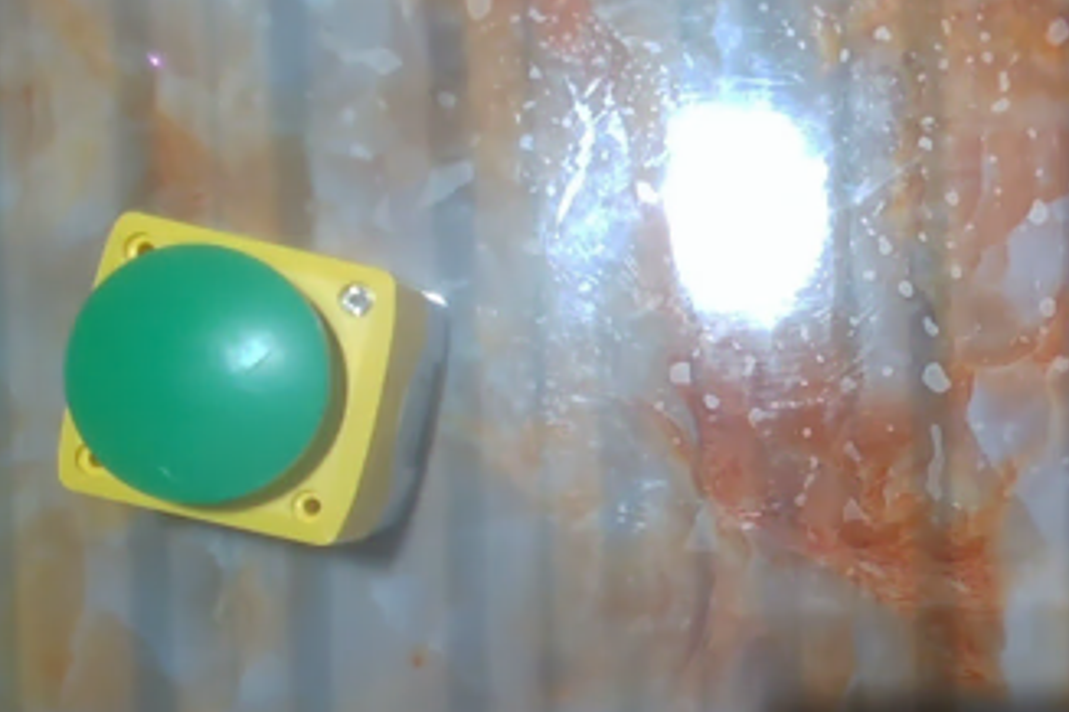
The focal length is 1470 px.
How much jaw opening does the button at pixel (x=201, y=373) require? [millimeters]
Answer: Approximately 60 millimeters.
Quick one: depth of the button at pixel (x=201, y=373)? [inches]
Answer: That's 13.4 inches.
